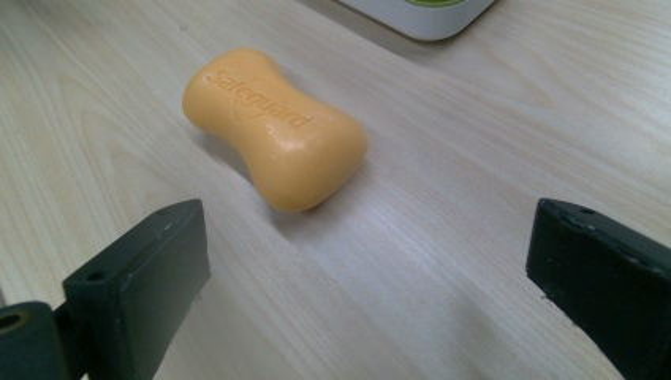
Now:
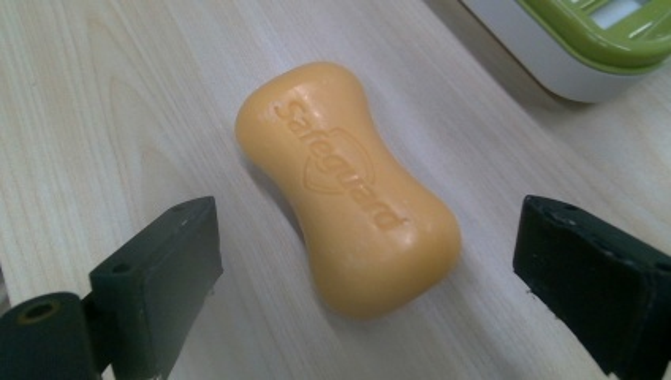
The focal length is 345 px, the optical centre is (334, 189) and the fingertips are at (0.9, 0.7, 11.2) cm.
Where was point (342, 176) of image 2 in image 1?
[261, 104]
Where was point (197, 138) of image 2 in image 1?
[156, 135]
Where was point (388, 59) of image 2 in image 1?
[296, 50]
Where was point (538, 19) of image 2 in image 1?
out of view
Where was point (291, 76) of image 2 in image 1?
[216, 60]
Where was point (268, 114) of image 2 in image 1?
[202, 82]
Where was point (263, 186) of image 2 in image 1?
[214, 153]
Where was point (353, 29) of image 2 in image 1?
[266, 38]
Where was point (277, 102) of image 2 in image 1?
[208, 73]
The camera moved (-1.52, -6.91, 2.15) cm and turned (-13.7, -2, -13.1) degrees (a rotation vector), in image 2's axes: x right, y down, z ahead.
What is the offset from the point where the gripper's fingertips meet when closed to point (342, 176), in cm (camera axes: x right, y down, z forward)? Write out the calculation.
Match in image 1: (261, 104)
Lens distortion: small
Corrected for the turn = (261, 104) rotated by (13.7, 2, 13.1) degrees = (300, -4)
Parallax in y = -4 - 176 = -180 px
Pixels from centre = -4 - 189 = -193 px
Depth = (focal length · move down - pixels from centre · move ahead) / parallax = (345 · (-6.91) - (-193) · 2.15) / (-180) = (-2383.95 - (-414.95)) / (-180) = -1969 / (-180) = 10.9 cm
Right of the camera = (x - centre x) · depth / focal length = (342 - 334) · 10.9 / 345 = 0.3 cm
Down from the camera = (y - centre y) · depth / focal length = (176 - 189) · 10.9 / 345 = -0.4 cm
From the fingertips = (right, down, depth) - fingertips = (0.3, -0.4, 10.9) - (0.9, 0.7, 11.2) = (-0.6, -1.1, -0.3) cm
Between the fingers? maybe
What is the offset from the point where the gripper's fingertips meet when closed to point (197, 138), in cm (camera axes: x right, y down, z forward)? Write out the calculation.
Match in image 1: (156, 135)
Lens distortion: small
Corrected for the turn = (156, 135) rotated by (13.7, 2, 13.1) degrees = (184, 6)
Parallax in y = 6 - 138 = -132 px
Pixels from centre = 6 - 189 = -183 px
Depth = (focal length · move down - pixels from centre · move ahead) / parallax = (345 · (-6.91) - (-183) · 2.15) / (-132) = (-2383.95 - (-393.45)) / (-132) = -1990.5 / (-132) = 15.1 cm
Right of the camera = (x - centre x) · depth / focal length = (197 - 334) · 15.1 / 345 = -6.0 cm
Down from the camera = (y - centre y) · depth / focal length = (138 - 189) · 15.1 / 345 = -2.2 cm
From the fingertips = (right, down, depth) - fingertips = (-6.0, -2.2, 15.1) - (0.9, 0.7, 11.2) = (-6.9, -2.9, 3.9) cm
Between the fingers? no
